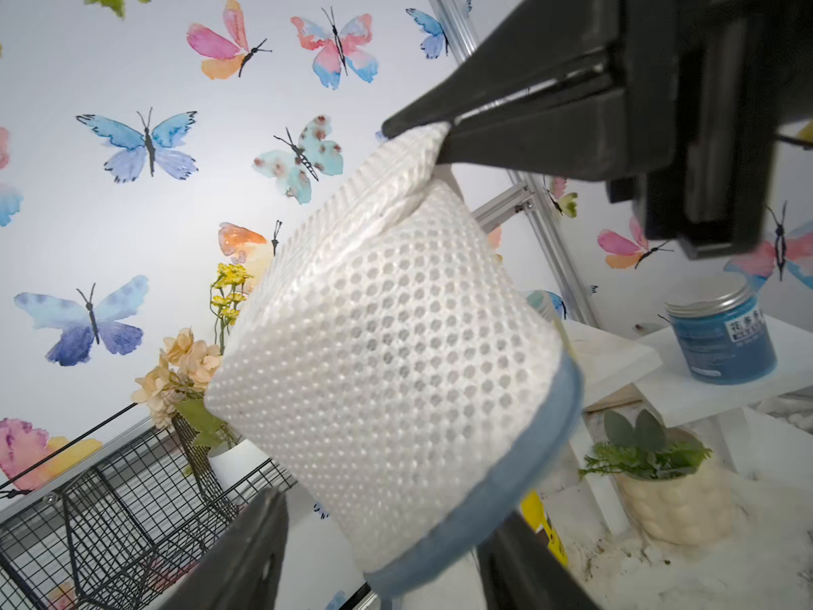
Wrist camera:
<question>Pushing it toward the image centre, which direction does the potted plant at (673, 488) go: left or right?
[A] right
[B] left</question>
<answer>B</answer>
<question>Suppose a grasp at the current spot misses the potted plant. Seen from the camera, which side of the potted plant did the empty grasp land on, right or left?
[A] left
[B] right</question>
<answer>A</answer>
<question>If the items were listed from top to bottom as they appear in the image, would the blue jar come after the potted plant?
[A] yes
[B] no</question>
<answer>B</answer>
<question>If the robot turns its camera a little to the left, does the blue jar move toward the middle of the view?
[A] yes
[B] no</question>
<answer>B</answer>
<question>If the robot grabbed at the view's centre and missed the blue jar, on which side of the blue jar did that attempt land, left or right?
[A] left
[B] right</question>
<answer>A</answer>
